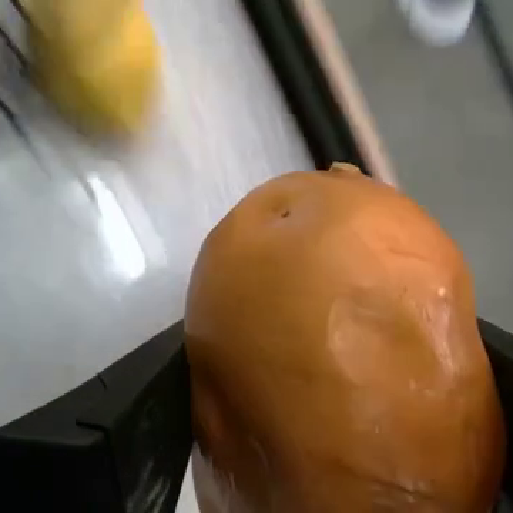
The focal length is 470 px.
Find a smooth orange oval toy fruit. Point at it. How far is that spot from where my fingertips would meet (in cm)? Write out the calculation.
Where the fingertips would meet: pixel (329, 338), depth ≈ 10.9 cm
Smooth orange oval toy fruit: pixel (341, 335), depth ≈ 6.8 cm
Ahead = object depth − fingertip depth = 6.8 − 10.9 = -4.1 cm
Right of the fingertips ≈ -0.2 cm
Down from the fingertips ≈ -0.7 cm
Distance = √(ahead² + right² + down²) = √((-4.1)² + (-0.2)² + (-0.7)²) = 4.2 cm
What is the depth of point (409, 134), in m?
1.286
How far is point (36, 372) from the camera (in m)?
0.182
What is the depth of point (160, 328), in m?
0.202
